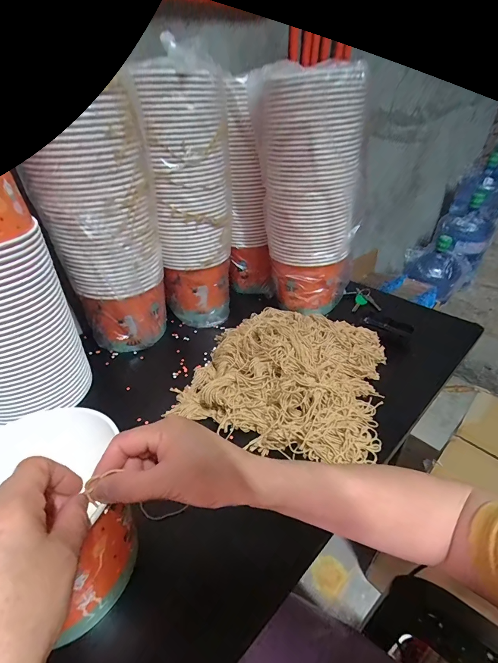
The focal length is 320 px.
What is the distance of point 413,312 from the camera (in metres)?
0.73

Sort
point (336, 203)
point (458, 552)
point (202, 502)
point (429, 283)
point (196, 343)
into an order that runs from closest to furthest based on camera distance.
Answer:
point (202, 502) < point (458, 552) < point (336, 203) < point (196, 343) < point (429, 283)

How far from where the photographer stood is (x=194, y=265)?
25.37 inches

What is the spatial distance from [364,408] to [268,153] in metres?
0.48

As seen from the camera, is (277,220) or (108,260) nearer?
(108,260)

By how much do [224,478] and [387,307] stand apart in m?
0.62

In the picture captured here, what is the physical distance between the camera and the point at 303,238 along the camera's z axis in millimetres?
638

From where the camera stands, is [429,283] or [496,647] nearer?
[496,647]

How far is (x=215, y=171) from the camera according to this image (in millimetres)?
579

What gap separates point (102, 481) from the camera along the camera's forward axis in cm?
23.4

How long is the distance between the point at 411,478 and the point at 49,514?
0.30 metres

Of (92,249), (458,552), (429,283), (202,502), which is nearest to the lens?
(202,502)

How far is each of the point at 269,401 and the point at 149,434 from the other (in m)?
0.25

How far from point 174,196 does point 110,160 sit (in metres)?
0.14

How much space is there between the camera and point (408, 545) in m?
0.27

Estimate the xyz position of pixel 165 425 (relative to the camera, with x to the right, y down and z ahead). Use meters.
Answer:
(-0.066, 0.074, 0.250)

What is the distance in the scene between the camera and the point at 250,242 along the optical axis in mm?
739

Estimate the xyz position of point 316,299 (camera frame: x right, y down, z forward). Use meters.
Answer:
(0.144, -0.067, 0.676)

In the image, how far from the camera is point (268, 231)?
66.4cm

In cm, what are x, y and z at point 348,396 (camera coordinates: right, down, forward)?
(14.8, 9.7, 47.4)

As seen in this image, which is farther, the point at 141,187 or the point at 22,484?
the point at 141,187

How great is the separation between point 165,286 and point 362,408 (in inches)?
17.43

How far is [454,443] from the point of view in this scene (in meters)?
0.79
